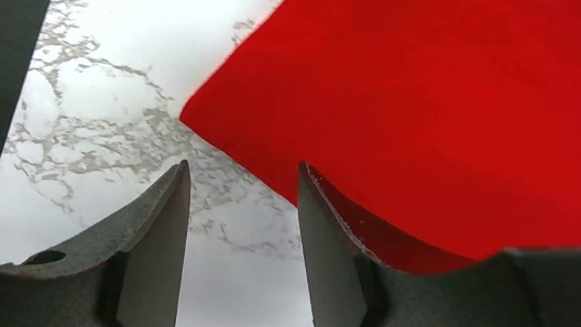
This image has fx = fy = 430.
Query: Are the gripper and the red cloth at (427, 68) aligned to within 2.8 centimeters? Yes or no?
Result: no
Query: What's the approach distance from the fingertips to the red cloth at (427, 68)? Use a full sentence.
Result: In the gripper's forward direction, the gap from the tips to the red cloth at (427, 68) measures 3.3 centimeters.
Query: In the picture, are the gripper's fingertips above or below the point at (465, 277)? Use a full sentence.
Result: In the picture, the gripper's fingertips are above the point at (465, 277).
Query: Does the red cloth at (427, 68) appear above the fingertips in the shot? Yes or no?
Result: Yes.
